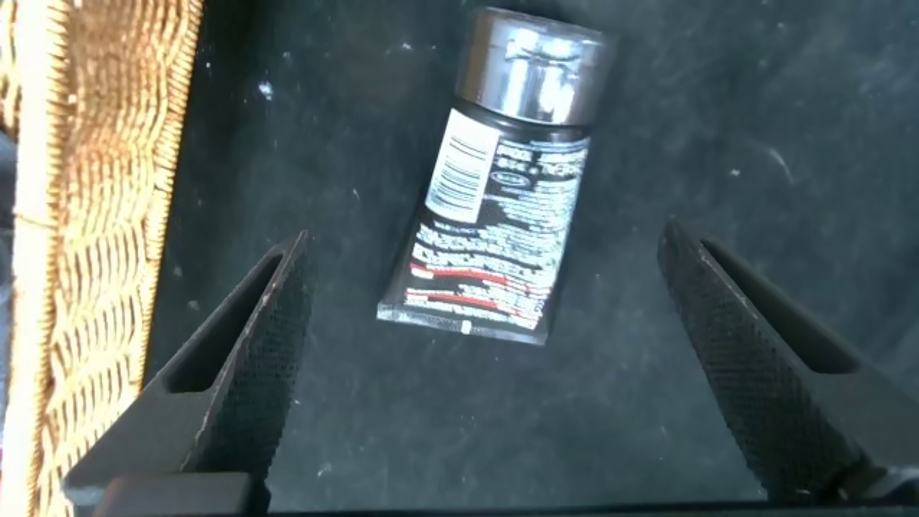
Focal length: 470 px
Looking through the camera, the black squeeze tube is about 18 cm away.
